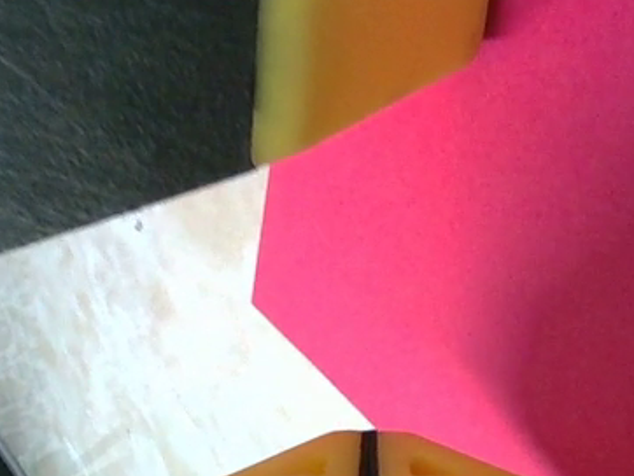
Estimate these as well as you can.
Q: Compared with the sheet at 631,181, is the surface at 244,272 farther from the camera? Yes or no?
A: yes
Q: How far is the surface at 480,62 from where the picture was taken? Roughly is fine.
A: about 93 millimeters
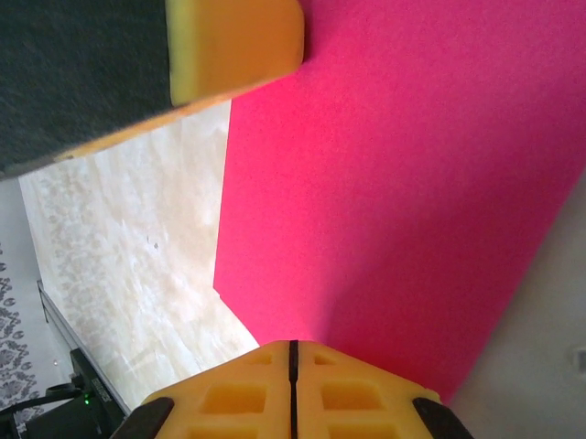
Q: How far is the surface at 244,70 from where the picture was taken? Roughly is fine.
A: about 73 millimeters
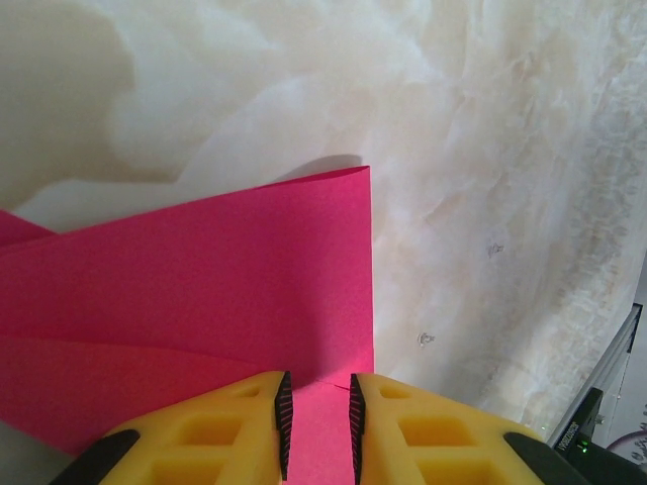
Q: How far is the magenta paper sheet at 202,283 from where the picture was taken? Roughly is fine.
A: about 73 millimeters
